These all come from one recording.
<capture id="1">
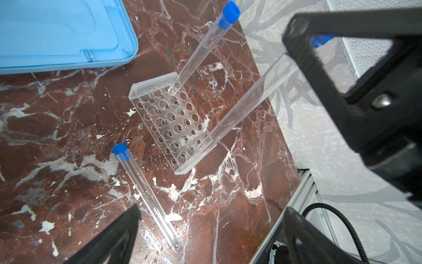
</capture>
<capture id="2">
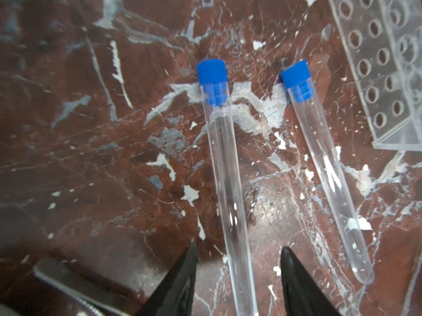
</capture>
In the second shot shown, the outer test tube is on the right.
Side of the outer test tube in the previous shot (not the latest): left.
